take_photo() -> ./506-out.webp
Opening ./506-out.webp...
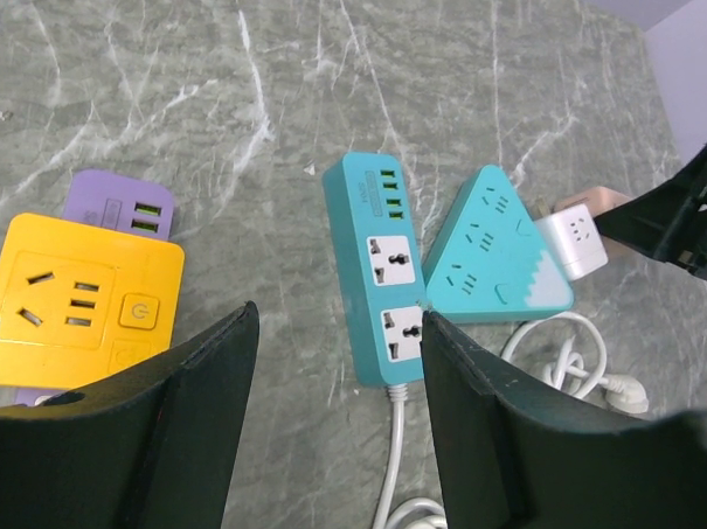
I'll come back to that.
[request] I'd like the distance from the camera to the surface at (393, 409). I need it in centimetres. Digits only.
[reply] 31.5
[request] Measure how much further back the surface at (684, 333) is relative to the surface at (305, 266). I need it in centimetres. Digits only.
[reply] 22.7
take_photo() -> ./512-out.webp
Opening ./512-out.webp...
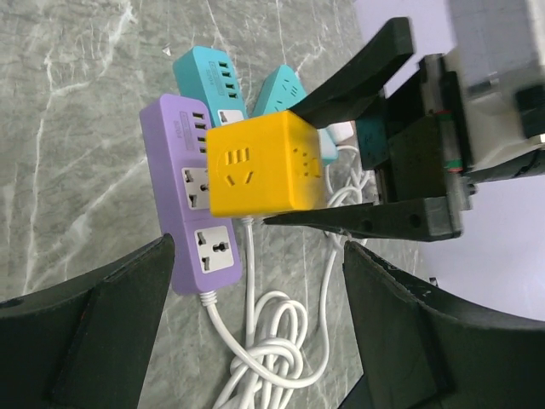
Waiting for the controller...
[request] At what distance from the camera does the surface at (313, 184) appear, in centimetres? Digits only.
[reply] 22.0
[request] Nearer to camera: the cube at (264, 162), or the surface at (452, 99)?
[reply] surface at (452, 99)
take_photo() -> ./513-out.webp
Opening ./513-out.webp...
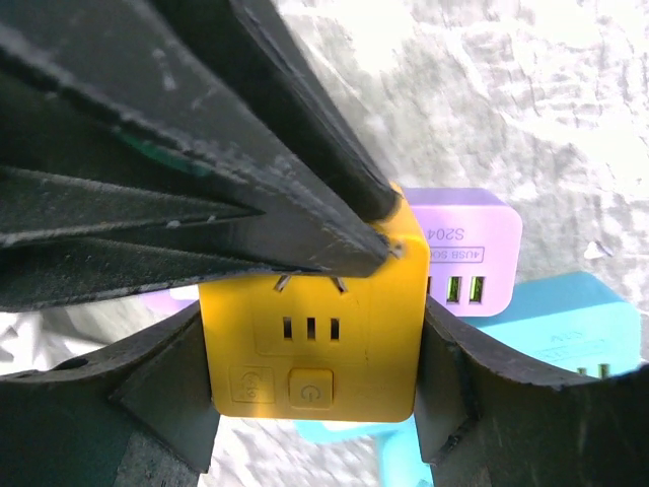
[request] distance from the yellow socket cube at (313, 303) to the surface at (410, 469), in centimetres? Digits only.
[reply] 13.9
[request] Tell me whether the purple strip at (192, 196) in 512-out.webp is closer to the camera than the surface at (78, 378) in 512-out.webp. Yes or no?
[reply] No.
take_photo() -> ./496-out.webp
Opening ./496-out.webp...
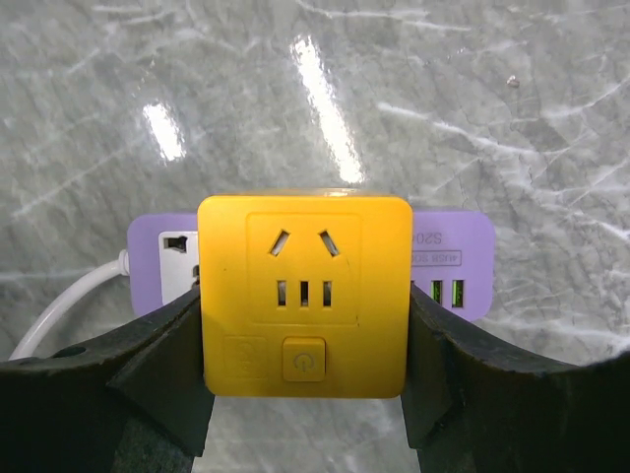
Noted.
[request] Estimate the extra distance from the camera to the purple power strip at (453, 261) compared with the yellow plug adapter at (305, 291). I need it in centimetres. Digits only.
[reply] 5.7
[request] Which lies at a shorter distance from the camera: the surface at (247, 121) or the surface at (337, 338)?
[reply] surface at (337, 338)
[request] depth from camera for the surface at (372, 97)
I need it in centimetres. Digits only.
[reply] 19.2
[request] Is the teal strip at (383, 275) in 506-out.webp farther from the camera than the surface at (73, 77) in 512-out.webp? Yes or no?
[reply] Yes.
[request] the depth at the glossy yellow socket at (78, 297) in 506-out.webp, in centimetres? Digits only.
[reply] 16.1
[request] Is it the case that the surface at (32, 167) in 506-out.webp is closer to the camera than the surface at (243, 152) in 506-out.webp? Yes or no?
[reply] Yes.
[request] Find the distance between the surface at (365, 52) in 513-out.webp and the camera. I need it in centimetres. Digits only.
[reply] 16.4
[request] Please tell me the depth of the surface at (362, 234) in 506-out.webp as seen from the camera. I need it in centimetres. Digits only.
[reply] 30.2
